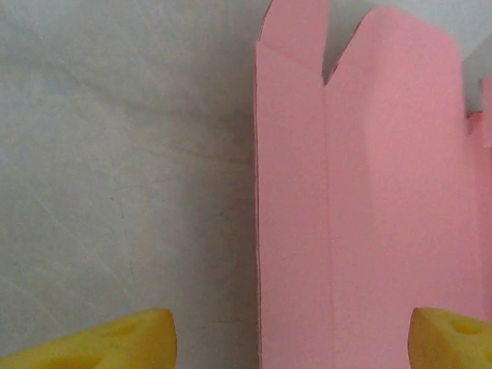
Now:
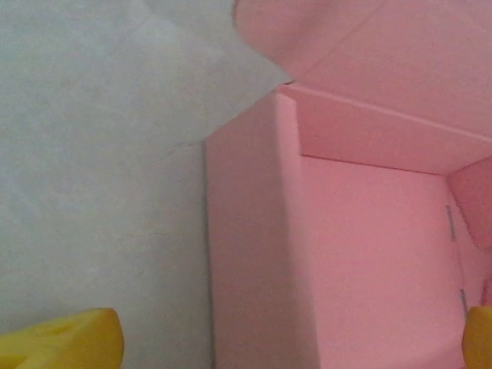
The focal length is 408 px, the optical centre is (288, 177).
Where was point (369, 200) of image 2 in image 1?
hidden
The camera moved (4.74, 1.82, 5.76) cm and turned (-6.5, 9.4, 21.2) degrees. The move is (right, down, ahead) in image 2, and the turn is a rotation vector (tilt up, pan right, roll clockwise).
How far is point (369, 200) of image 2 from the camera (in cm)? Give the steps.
Match in image 1: hidden, so can't triangulate
Depth by eye ≈ 18.3 cm
